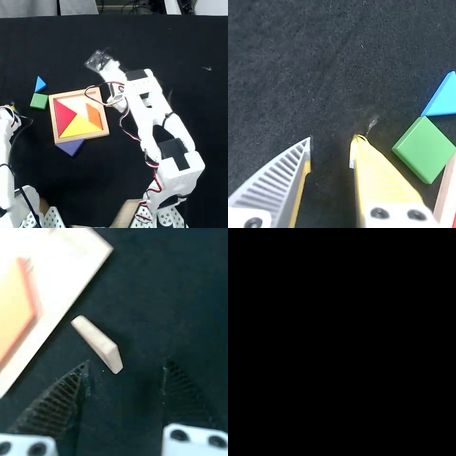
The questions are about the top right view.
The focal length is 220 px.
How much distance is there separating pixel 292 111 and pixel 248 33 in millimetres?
63

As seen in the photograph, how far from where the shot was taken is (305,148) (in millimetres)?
117

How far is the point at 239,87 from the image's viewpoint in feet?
0.461

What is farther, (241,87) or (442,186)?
(442,186)

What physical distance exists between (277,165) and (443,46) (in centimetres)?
16.2

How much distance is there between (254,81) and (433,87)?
0.445ft

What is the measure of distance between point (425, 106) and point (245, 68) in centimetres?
13.5

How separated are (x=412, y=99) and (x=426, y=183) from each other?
6.1 centimetres

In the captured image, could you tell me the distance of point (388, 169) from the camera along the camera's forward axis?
0.106 m

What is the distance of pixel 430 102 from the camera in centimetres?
17.0

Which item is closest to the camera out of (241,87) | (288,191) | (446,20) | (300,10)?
(288,191)

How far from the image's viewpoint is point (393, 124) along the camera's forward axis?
0.163m

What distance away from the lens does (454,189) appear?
158mm

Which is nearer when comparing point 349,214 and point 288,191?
point 288,191

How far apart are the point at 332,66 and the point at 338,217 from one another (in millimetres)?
103

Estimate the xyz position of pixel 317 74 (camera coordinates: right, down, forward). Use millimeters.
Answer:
(-18, -29, 155)

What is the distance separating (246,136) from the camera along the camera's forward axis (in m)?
0.136

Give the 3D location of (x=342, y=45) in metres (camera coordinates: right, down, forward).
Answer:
(0.000, -0.052, 0.164)

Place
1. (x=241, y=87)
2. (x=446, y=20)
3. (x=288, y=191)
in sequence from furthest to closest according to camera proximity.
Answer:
(x=446, y=20), (x=241, y=87), (x=288, y=191)

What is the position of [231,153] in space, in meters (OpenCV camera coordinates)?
(-0.069, 0.025, 0.132)

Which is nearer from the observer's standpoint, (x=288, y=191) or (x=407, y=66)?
(x=288, y=191)

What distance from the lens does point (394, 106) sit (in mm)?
166

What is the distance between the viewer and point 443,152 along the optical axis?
0.160 m
